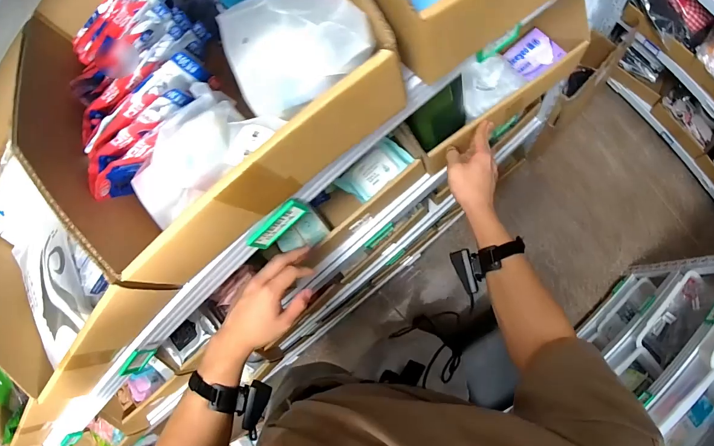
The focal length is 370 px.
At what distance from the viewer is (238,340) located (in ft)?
1.434

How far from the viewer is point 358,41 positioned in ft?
0.758

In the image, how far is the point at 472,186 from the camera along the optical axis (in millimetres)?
525

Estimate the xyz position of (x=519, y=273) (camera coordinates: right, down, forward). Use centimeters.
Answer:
(21.6, 7.2, 46.5)

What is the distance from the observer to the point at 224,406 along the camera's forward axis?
414mm

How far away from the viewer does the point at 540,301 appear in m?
0.437

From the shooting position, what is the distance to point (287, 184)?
331 mm

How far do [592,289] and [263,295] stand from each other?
1458 mm

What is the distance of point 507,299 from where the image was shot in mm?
463

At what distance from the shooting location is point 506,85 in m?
0.602

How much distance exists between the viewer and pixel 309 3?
23.7cm

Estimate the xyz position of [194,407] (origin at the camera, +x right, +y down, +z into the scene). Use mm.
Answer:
(-204, 225, 384)

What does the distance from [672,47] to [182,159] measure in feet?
4.874

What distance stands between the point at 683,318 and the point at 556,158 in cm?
99.9

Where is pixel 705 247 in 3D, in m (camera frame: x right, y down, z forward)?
(1.855, 0.189, 1.351)
